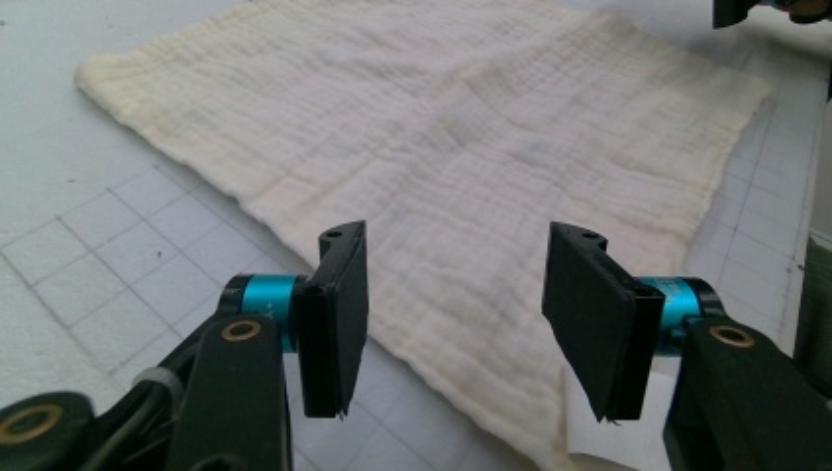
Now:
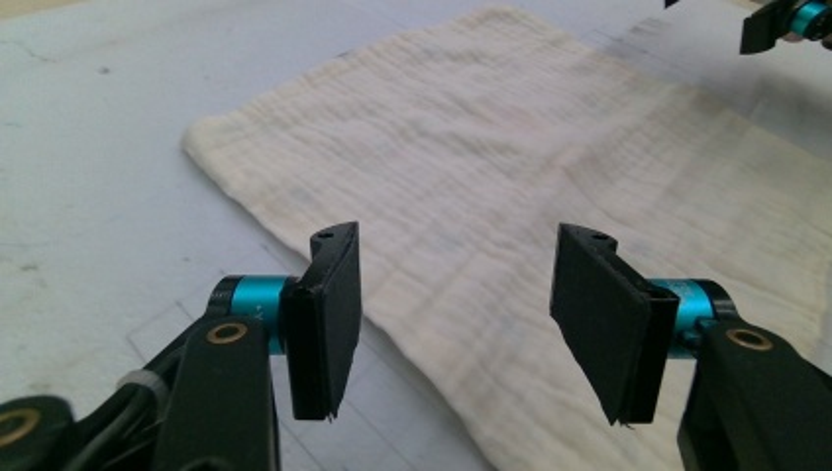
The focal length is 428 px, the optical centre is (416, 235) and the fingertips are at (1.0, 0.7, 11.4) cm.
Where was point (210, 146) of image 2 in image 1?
[103, 78]
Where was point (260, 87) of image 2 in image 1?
[164, 30]
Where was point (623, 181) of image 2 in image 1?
[529, 95]
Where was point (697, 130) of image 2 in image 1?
[608, 49]
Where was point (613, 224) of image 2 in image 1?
[513, 129]
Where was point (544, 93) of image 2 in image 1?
[458, 25]
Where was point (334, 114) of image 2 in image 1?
[240, 51]
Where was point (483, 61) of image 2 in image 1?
[398, 1]
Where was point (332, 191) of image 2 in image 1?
[229, 113]
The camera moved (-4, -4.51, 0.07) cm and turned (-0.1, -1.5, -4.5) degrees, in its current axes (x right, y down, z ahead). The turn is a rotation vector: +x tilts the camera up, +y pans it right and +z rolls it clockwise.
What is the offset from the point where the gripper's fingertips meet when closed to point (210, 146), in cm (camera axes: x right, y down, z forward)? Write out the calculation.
Same point in image 1: (103, 78)
Lens distortion: small
Corrected for the turn = (103, 78) rotated by (0.1, 1.5, 4.5) degrees = (133, 57)
Disparity in y = 57 - 146 = -89 px
Pixels from centre = 57 - 235 = -178 px
Depth = (focal length × move down - pixels from centre × move ahead) / disparity = (428 × (-4.51) - (-178) × 0.07) / (-89) = (-1930.28 - (-12.46)) / (-89) = -1917.82 / (-89) = 21.5 cm
Right of the camera = (x - centre x) × depth / focal length = (210 - 416) × 21.5 / 428 = -10.3 cm
Down from the camera = (y - centre y) × depth / focal length = (146 - 235) × 21.5 / 428 = -4.5 cm
Offset = (right, down, depth) - fingertips = (-10.3, -4.5, 21.5) - (1.0, 0.7, 11.4) = (-11.3, -5.2, 10.1) cm
Would closing now pinch that exact spot? no
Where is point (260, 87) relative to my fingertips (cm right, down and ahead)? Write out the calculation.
Same point in image 1: (164, 30)
Lens distortion: small
Corrected for the turn = (164, 30) rotated by (0.1, 1.5, 4.5) degrees = (195, 14)
Disparity in y = 14 - 87 = -73 px
Pixels from centre = 14 - 235 = -221 px
Depth = (focal length × move down - pixels from centre × move ahead) / disparity = (428 × (-4.51) - (-221) × 0.07) / (-73) = (-1930.28 - (-15.47)) / (-73) = -1914.81 / (-73) = 26.2 cm
Right of the camera ≈ -9.7 cm
Down from the camera ≈ -9.2 cm
Offset = (right, down, depth) - fingertips = (-9.7, -9.2, 26.2) - (1.0, 0.7, 11.4) = (-10.7, -9.9, 14.8) cm
Would closing now pinch that exact spot? no
